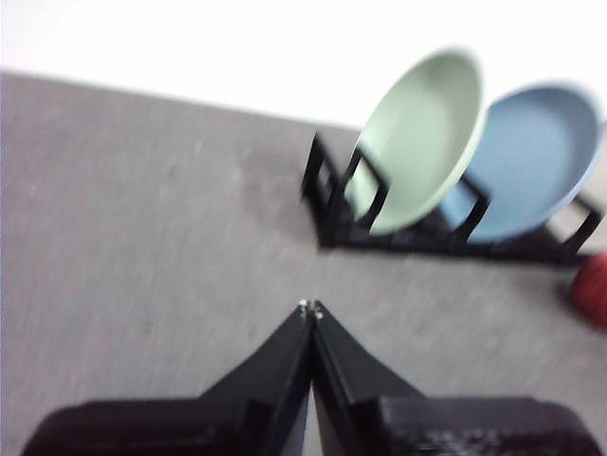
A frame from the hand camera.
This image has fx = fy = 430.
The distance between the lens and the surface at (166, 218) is 42.7 centimetres.
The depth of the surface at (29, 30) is 62.9 centimetres.
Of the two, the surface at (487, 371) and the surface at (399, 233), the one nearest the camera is the surface at (487, 371).
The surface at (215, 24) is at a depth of 67.8 centimetres.
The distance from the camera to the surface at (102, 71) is 68.1 centimetres.
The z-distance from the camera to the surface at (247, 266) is 39.0 centimetres.
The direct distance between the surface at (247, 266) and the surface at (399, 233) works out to 17.5 centimetres.
